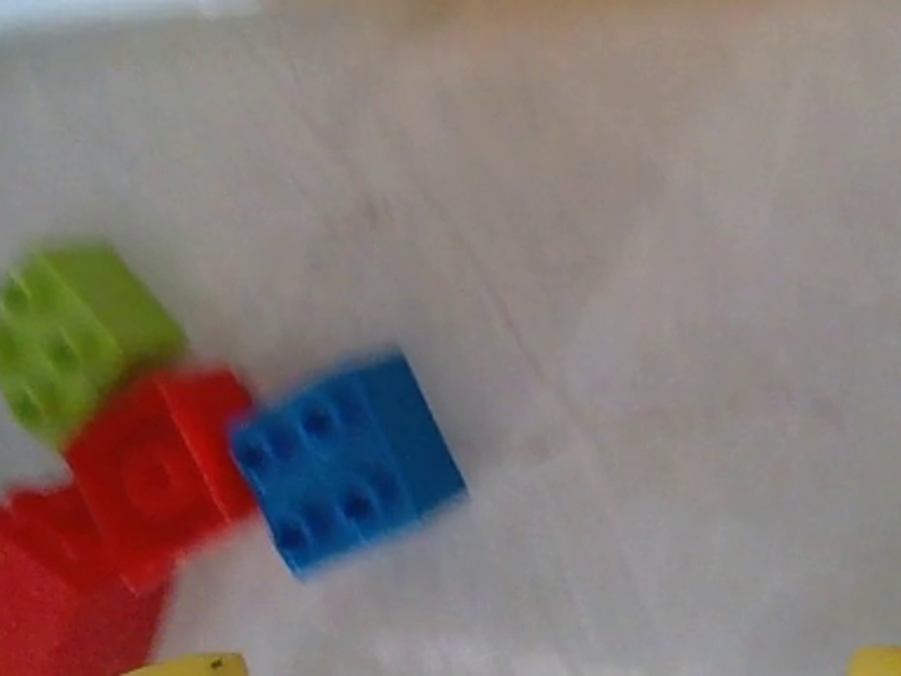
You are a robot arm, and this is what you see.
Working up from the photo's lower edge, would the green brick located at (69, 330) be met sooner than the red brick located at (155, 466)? no
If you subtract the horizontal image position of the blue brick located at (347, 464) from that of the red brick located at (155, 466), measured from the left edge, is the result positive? no
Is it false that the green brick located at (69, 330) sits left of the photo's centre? no
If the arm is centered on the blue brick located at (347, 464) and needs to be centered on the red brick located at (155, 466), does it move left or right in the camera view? left
